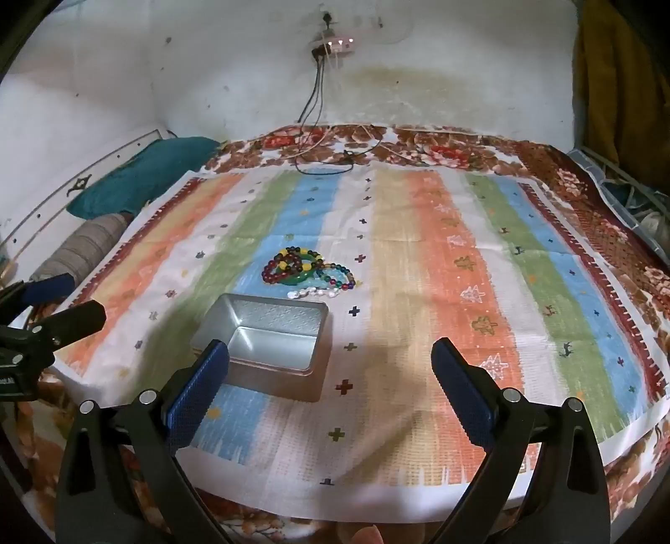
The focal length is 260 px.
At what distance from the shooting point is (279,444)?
212mm

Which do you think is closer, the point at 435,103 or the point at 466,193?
the point at 466,193

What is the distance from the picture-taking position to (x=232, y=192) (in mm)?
702

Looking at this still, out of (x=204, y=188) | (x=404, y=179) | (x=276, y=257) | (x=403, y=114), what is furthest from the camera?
(x=403, y=114)

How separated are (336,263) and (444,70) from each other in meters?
0.939

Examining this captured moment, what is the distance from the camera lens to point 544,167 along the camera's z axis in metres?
0.691

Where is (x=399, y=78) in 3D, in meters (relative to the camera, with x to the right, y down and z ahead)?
(0.256, -0.771, 0.777)

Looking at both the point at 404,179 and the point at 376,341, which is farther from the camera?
the point at 404,179

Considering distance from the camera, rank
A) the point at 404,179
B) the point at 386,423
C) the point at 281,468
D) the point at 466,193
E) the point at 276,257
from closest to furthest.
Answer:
the point at 281,468 → the point at 386,423 → the point at 276,257 → the point at 466,193 → the point at 404,179

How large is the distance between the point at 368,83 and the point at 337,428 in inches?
43.10

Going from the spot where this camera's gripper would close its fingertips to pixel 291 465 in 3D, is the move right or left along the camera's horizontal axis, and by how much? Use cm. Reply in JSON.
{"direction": "left", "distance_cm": 4.2}

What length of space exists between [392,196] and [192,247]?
48.4 cm

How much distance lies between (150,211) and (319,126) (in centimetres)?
74.8

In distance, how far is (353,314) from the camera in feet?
1.142

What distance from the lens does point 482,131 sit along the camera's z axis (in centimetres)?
84.6

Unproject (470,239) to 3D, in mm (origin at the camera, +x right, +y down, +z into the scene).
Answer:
(270, -68, 460)

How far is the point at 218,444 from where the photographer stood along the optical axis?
8.14 inches

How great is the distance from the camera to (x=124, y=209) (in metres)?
0.609

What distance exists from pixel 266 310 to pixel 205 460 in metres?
0.196

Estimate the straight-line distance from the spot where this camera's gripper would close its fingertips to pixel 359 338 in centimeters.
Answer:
19.6

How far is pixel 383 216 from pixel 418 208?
0.096m

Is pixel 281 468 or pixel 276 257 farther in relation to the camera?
pixel 276 257

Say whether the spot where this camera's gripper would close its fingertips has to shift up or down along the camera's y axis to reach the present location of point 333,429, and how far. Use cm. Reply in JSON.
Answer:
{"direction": "down", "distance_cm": 12.1}

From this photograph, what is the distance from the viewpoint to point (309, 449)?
0.207 metres

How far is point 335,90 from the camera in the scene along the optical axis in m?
0.857

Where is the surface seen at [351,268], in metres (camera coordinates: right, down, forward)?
(0.027, -0.008, 0.418)

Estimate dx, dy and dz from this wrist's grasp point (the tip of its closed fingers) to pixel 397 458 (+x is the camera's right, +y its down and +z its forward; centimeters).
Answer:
(5.9, 13.9, 6.5)
